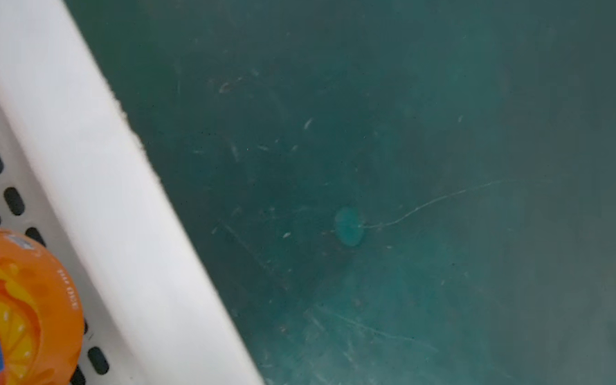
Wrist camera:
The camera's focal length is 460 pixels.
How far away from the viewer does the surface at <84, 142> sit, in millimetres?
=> about 85mm
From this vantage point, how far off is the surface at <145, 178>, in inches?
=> about 3.5in
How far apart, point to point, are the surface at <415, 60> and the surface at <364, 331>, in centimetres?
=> about 10.8cm
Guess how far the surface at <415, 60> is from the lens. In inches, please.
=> about 8.1in
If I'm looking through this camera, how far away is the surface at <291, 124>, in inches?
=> about 7.7in
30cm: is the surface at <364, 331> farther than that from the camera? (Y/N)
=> N
